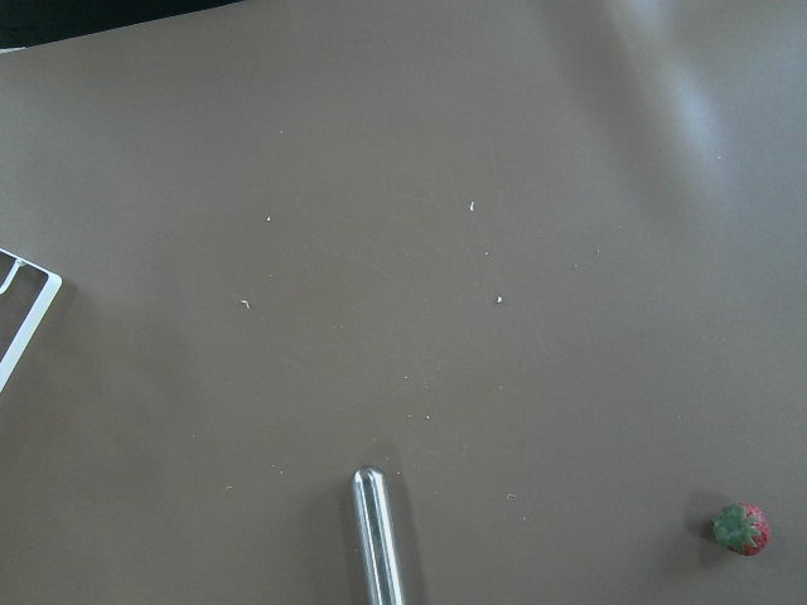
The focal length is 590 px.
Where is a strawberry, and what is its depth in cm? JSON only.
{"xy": [740, 523], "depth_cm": 36.8}
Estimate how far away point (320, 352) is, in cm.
40.5
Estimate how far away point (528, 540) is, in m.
0.39
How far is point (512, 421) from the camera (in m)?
0.40
